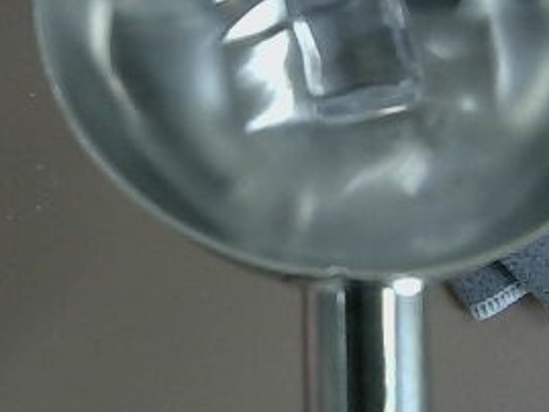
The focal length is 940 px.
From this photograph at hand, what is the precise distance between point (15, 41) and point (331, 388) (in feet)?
0.833

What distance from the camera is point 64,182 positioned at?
1.084 feet

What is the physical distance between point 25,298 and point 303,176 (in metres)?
0.186

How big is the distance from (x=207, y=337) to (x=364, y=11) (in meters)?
0.177

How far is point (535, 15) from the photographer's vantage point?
18.1 cm

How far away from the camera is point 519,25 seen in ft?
0.590

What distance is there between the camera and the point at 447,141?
0.172 metres

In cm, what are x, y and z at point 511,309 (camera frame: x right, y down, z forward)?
(8.4, 3.6, 33.4)

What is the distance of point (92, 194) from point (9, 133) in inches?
1.43

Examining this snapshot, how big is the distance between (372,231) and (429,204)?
0.013 m

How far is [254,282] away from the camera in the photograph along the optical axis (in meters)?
0.331

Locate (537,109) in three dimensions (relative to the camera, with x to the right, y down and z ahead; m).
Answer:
(0.049, -0.018, 0.173)

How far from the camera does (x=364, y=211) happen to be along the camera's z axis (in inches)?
6.38

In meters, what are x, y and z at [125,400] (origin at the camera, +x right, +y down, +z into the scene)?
(-0.051, 0.067, 0.326)

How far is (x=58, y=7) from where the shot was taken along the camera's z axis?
16.5cm

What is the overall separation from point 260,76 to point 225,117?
0.010 meters

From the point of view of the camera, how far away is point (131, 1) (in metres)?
0.172

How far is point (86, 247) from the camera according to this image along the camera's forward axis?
0.329 meters
